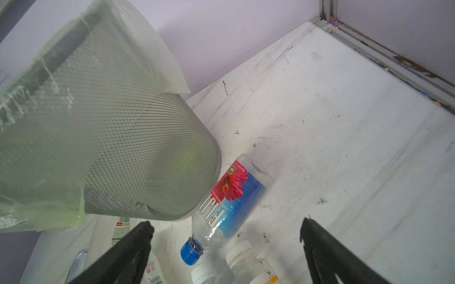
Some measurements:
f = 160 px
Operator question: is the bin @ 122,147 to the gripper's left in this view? yes
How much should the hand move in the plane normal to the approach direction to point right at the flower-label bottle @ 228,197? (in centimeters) 0.4 cm to the right; 8.9 cm down.
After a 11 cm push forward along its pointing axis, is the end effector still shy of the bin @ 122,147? no
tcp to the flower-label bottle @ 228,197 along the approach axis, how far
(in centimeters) Approx. 11.2 cm.
